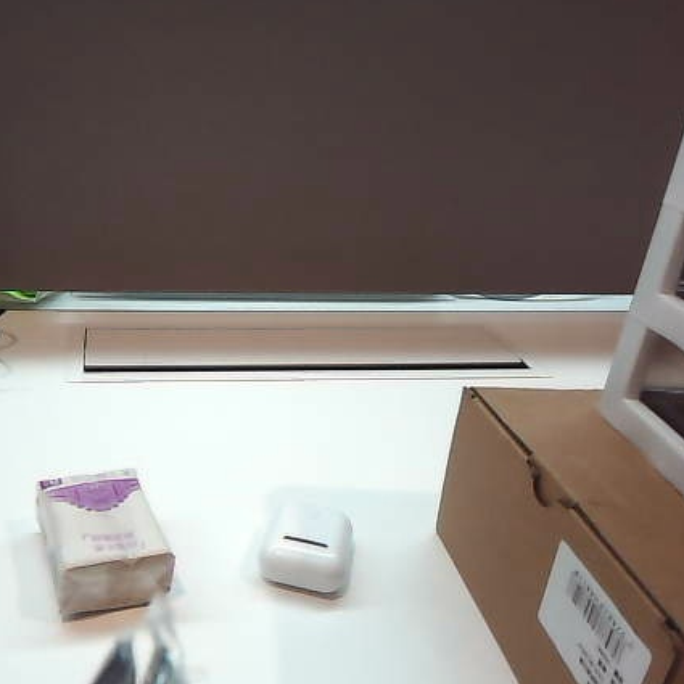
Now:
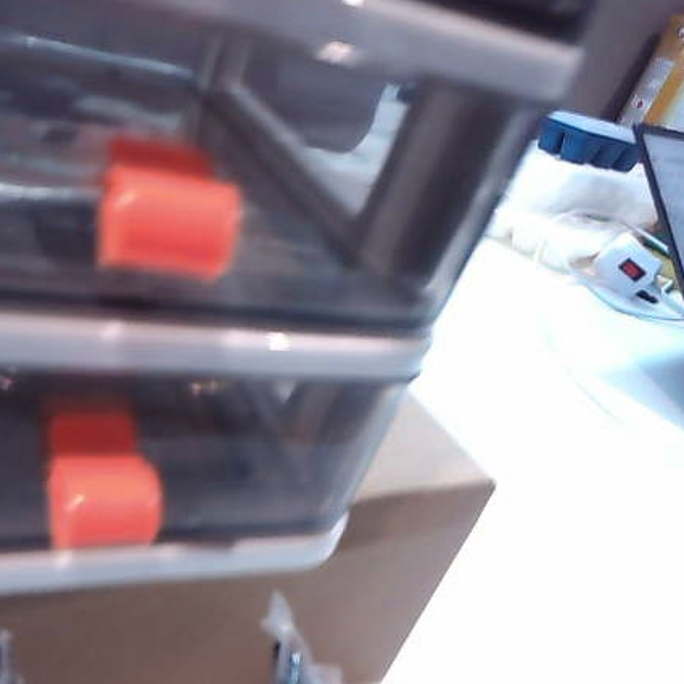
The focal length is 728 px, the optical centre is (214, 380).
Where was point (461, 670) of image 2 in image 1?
out of view
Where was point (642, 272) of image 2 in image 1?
out of view
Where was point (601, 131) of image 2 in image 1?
out of view
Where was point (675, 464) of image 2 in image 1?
out of view
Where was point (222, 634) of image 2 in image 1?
out of view
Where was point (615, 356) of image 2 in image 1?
out of view
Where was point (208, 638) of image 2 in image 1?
out of view
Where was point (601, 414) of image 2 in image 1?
out of view
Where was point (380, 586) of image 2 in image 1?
out of view
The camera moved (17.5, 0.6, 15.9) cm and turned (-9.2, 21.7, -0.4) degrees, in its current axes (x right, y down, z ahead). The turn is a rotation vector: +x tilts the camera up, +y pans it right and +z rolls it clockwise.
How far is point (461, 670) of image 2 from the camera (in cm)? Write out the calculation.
Match in image 1: out of view, so can't triangulate
Depth by eye ≈ 26.3 cm
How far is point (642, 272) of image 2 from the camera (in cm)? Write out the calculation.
Match in image 1: out of view, so can't triangulate
Depth by eye ≈ 62.9 cm
